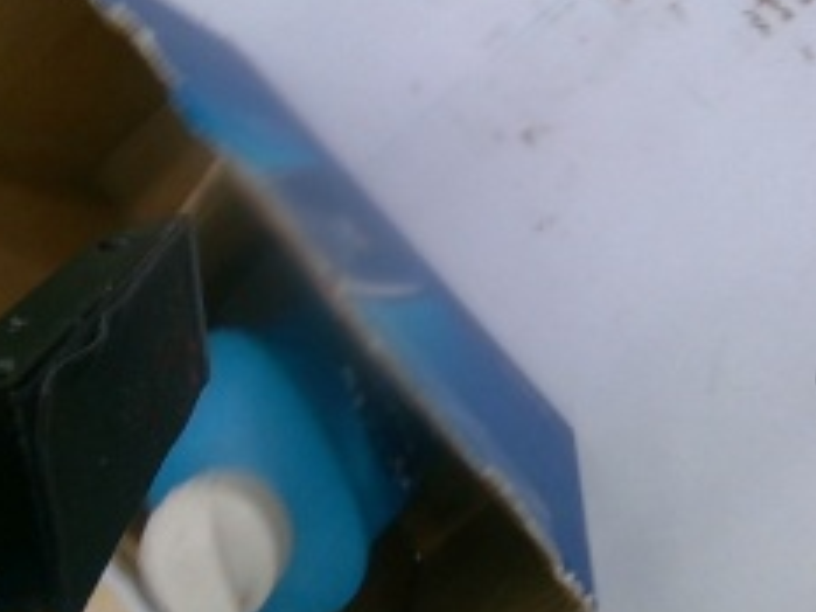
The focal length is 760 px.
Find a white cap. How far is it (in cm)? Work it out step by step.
Position in the image: (218, 533)
Edges: (141, 547), (288, 547)
Size in pixels = 288 − 141 = 147 px
Physical size ≈ 3.2 cm
Distance = focal length × physical size / size in pixels = 760 × 3.2 / 147 = 16.5 cm
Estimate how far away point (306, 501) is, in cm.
19.1
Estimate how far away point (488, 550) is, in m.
0.318
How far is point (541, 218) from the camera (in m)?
0.358
